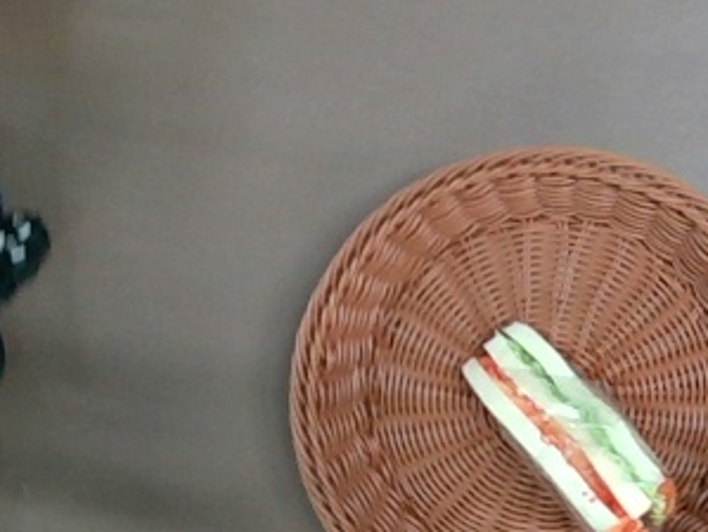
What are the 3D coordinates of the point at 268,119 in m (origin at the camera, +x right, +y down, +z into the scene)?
(-0.050, -0.088, 0.586)

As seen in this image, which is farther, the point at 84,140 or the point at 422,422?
the point at 84,140

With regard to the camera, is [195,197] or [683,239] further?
[195,197]

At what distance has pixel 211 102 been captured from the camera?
1.945 feet

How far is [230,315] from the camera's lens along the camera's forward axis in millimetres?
597

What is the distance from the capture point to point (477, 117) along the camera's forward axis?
1.835 ft

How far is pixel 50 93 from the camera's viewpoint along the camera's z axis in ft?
2.014

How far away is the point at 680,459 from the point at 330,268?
0.783ft

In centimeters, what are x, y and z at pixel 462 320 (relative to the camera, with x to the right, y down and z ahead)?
(6.7, 3.3, 55.5)

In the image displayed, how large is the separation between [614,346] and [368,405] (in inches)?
6.09

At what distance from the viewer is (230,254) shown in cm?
59.5

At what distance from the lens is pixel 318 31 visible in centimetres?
57.7

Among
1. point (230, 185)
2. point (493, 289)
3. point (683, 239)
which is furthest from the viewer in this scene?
point (230, 185)

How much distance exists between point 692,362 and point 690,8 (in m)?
0.207

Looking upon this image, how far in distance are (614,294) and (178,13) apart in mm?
315

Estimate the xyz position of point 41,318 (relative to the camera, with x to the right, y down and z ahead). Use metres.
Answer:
(-0.201, 0.036, 0.623)

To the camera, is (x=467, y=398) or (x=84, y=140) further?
(x=84, y=140)

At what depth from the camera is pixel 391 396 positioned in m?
0.565

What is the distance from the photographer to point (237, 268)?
1.950 ft

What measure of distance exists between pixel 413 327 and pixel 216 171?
157 mm

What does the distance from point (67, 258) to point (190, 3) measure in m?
0.178

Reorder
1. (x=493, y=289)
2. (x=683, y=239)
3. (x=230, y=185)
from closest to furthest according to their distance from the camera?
(x=683, y=239), (x=493, y=289), (x=230, y=185)

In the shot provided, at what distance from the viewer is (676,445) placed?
20.83 inches
